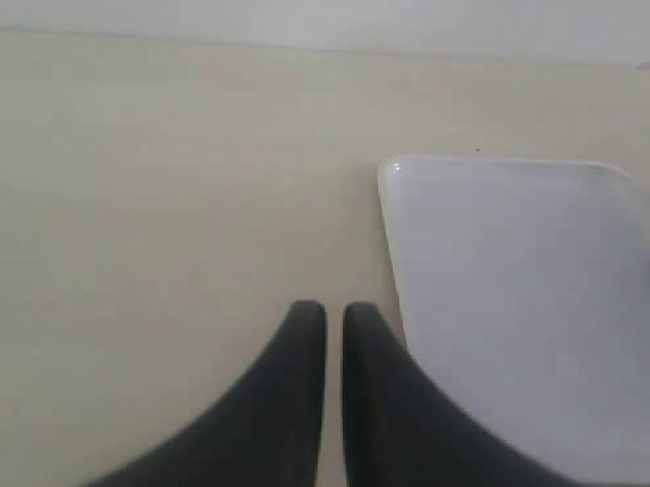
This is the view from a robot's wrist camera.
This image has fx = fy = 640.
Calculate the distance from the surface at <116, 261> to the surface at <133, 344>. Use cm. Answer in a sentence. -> The vector from the surface at <116, 261> to the surface at <133, 344> has a length of 6.9 cm.
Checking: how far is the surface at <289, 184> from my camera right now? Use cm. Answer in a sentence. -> From where the picture was taken, the surface at <289, 184> is about 46.6 cm away.
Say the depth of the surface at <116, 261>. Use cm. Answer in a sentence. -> The estimated depth of the surface at <116, 261> from the camera is 39.3 cm.
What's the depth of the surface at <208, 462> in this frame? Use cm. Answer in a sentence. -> The surface at <208, 462> has a depth from the camera of 6.5 cm.
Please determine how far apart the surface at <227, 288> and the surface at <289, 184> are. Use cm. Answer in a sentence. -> distance from the surface at <227, 288> to the surface at <289, 184> is roughly 11.5 cm
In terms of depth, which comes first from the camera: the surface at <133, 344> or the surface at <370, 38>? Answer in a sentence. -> Between the surface at <133, 344> and the surface at <370, 38>, the lens is nearest to the surface at <133, 344>.
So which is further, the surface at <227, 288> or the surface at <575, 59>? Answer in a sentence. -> Between the surface at <227, 288> and the surface at <575, 59>, the object deeper in the scene is the surface at <575, 59>.
